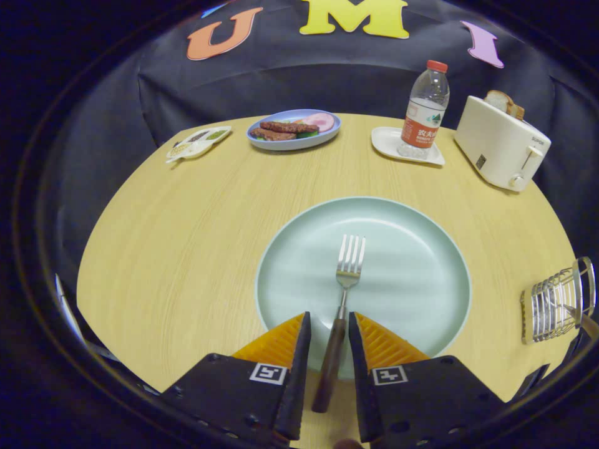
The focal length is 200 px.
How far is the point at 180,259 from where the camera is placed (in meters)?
0.227

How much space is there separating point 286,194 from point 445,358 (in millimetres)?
268

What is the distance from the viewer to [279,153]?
0.359 metres

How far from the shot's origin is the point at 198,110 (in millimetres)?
590

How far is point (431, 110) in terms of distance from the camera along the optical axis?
0.206 meters

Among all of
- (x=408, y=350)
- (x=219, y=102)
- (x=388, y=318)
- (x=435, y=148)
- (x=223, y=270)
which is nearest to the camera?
(x=408, y=350)

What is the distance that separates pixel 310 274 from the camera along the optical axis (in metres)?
0.188

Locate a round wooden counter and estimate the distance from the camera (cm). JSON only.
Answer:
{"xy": [180, 236], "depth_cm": 25.2}

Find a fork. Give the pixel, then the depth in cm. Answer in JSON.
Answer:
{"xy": [344, 293], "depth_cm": 16.8}

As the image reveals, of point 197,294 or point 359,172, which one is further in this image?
point 359,172

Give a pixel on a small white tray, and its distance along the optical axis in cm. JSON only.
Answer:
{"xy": [386, 145], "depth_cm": 34.3}

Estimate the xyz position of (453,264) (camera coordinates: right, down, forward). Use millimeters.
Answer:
(155, 47, 156)

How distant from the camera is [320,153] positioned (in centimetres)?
34.3

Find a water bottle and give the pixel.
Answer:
[425, 113]

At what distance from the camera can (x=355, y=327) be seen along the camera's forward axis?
116 millimetres

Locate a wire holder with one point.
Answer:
(555, 303)

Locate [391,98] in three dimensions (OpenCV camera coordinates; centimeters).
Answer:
(26.7, -47.1, 47.0)

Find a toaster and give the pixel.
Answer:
(500,149)

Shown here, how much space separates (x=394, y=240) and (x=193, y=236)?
254 mm

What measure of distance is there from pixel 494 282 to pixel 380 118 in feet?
1.744

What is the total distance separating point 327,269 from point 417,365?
0.139m

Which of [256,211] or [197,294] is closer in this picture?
[197,294]

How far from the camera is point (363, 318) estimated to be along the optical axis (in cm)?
12.7
